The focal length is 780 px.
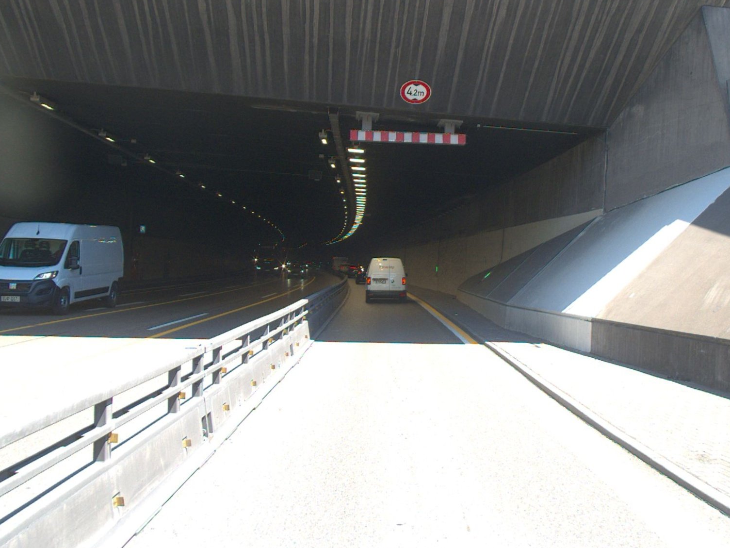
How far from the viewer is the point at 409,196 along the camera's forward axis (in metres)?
40.3

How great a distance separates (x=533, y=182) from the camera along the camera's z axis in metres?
26.7

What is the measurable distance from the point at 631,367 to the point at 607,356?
1622mm

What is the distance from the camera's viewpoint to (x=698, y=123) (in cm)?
1640

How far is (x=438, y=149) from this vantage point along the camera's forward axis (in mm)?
24462

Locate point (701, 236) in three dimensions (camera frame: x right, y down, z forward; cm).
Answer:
(587, -63, 1340)

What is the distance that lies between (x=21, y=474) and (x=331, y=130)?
19.4 m

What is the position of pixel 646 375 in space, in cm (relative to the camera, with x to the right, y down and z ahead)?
(410, 141, 1125)

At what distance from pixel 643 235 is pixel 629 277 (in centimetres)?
173

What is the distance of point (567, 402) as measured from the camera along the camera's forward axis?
361 inches

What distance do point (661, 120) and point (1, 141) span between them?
23089mm

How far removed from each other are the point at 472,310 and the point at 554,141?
22.7 feet

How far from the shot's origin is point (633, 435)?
7175 millimetres

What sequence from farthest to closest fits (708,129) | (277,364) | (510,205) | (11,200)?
(11,200), (510,205), (708,129), (277,364)

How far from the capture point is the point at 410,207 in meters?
48.2

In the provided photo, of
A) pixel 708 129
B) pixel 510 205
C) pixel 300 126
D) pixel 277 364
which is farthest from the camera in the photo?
pixel 510 205

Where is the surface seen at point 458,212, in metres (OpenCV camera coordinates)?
(5.14, -3.18, 42.73)

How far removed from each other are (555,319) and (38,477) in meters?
13.9

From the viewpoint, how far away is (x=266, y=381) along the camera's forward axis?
9604 millimetres

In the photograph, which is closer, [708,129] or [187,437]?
[187,437]

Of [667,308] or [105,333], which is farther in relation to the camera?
[105,333]

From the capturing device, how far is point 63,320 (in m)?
20.8

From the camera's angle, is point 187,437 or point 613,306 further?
point 613,306
